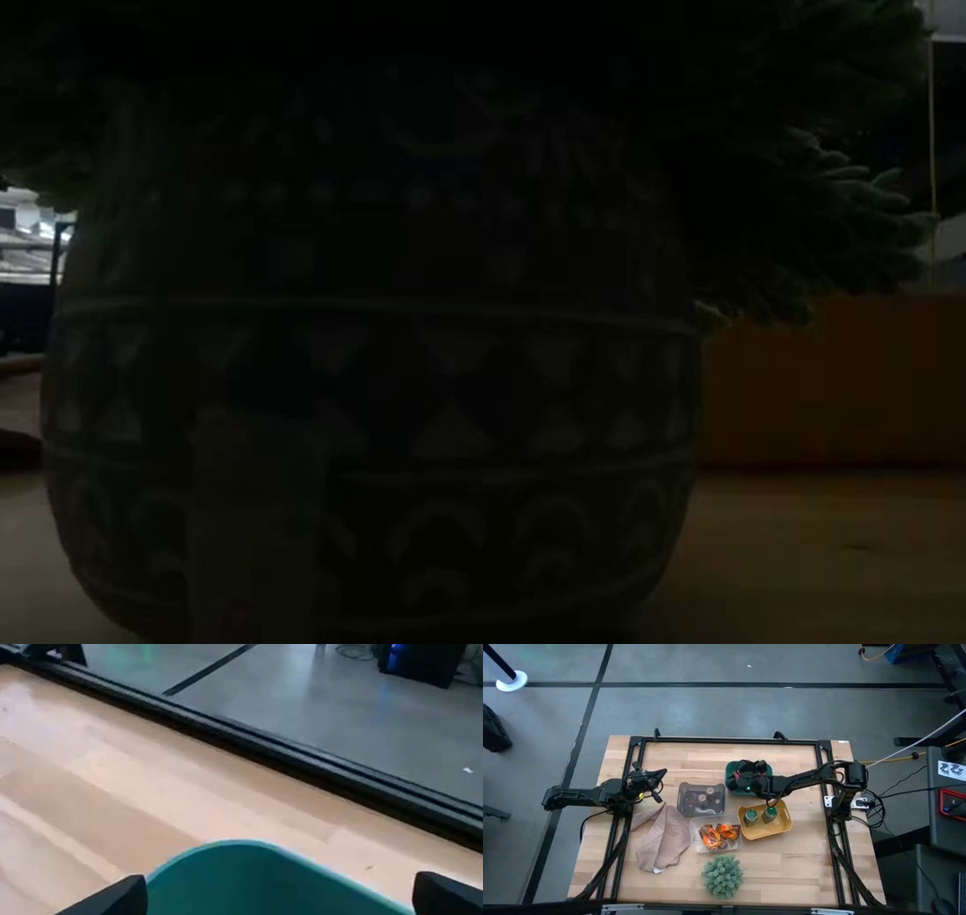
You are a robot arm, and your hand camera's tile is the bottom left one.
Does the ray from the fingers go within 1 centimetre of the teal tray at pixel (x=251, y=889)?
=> No
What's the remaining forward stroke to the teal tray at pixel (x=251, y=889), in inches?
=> 2.2 inches
